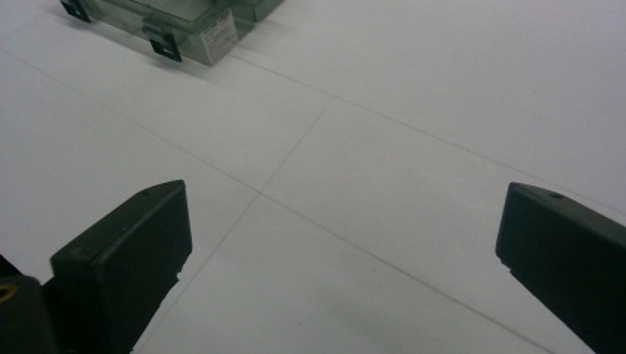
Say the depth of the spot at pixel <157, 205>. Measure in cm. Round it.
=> Somewhere near 7 centimetres.
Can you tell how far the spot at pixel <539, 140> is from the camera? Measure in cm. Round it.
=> It's roughly 21 centimetres from the lens.
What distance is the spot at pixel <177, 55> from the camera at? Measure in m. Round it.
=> Around 0.25 metres.
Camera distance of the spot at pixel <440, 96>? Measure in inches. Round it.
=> Its depth is about 9 inches.
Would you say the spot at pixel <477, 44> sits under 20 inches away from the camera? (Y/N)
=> Y
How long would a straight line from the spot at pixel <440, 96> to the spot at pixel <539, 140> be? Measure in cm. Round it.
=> ~7 centimetres
